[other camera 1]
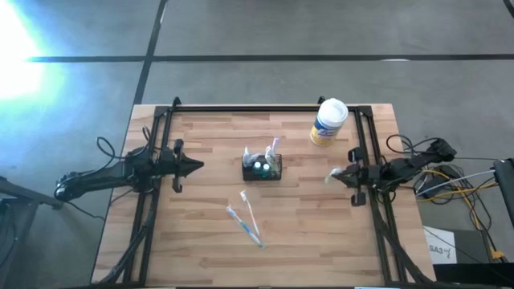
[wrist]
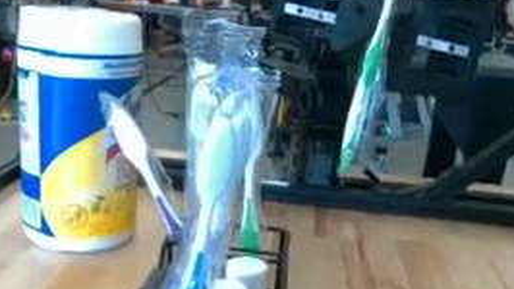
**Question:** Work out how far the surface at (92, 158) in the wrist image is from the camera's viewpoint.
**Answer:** 51.7 centimeters

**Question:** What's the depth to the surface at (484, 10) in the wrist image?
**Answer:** 58.4 centimeters

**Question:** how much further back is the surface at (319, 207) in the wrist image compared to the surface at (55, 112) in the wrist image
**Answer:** 18.5 centimeters

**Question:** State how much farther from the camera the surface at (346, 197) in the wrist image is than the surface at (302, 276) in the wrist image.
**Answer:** 16.7 centimeters

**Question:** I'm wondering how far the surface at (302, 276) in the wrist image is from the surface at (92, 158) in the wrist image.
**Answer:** 20.2 centimeters

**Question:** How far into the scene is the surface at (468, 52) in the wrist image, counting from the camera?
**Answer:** 59.0 centimeters

